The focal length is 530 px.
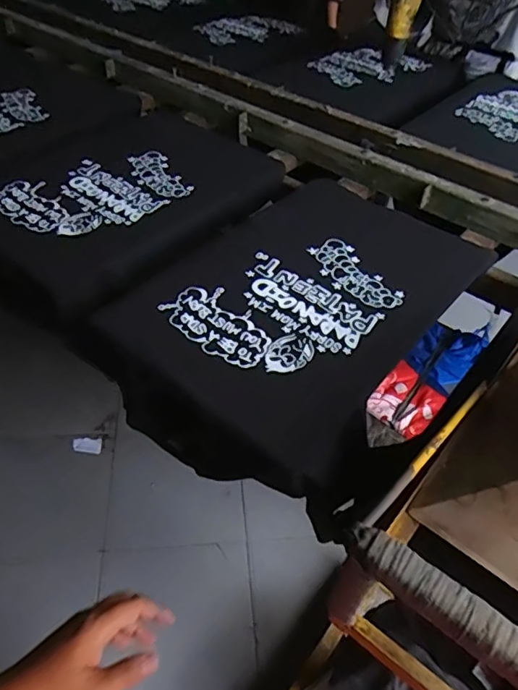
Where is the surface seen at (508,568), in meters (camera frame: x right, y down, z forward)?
(0.245, 0.220, 0.526)

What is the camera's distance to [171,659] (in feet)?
4.512

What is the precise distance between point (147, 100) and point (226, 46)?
0.492 metres

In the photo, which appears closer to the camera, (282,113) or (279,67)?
(282,113)

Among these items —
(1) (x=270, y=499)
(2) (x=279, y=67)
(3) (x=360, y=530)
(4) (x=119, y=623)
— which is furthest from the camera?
(2) (x=279, y=67)

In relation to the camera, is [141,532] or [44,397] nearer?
[141,532]

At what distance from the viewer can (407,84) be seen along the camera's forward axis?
60.83 inches

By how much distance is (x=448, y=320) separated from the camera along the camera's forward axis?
1670 millimetres

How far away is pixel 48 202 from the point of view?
1015mm

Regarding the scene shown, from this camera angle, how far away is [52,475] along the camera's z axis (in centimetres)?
174.2

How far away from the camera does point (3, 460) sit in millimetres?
1877

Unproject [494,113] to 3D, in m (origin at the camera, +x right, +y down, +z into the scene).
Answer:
(0.616, -0.605, 1.399)

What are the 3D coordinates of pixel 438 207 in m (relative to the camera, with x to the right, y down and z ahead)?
(0.356, -0.273, 1.060)

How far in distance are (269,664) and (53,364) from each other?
1241 millimetres

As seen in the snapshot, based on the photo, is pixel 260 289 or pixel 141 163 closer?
pixel 260 289

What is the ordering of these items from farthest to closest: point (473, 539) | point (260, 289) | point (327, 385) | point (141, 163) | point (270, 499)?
1. point (270, 499)
2. point (141, 163)
3. point (260, 289)
4. point (327, 385)
5. point (473, 539)

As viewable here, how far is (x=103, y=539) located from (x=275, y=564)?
0.553 meters

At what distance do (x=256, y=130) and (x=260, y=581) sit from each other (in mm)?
1160

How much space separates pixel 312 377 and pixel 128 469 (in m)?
1.094

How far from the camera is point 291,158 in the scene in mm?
1223

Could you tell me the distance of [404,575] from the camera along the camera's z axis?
0.370 m

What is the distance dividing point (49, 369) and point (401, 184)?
143.6cm

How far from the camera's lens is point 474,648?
346mm
